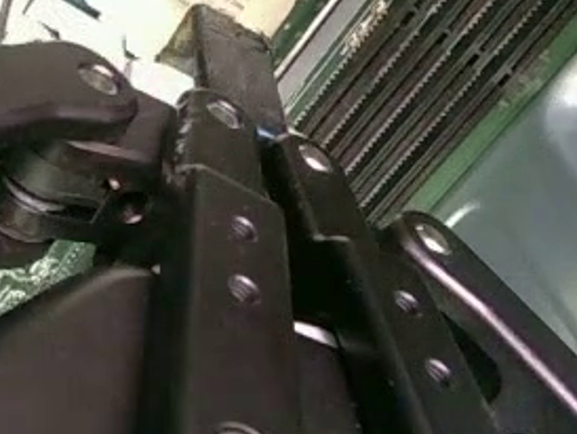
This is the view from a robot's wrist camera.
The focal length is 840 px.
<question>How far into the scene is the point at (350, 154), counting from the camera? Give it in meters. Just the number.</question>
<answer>0.223</answer>
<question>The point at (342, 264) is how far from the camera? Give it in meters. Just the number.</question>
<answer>0.102</answer>
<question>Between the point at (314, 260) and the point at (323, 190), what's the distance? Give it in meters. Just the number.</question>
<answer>0.019</answer>
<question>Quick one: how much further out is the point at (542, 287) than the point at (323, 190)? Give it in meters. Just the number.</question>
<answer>0.075</answer>
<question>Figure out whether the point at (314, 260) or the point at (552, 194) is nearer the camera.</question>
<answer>point at (314, 260)</answer>
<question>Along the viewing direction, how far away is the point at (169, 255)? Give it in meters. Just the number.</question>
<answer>0.087</answer>
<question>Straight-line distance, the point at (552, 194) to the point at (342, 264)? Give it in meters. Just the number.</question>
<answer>0.120</answer>
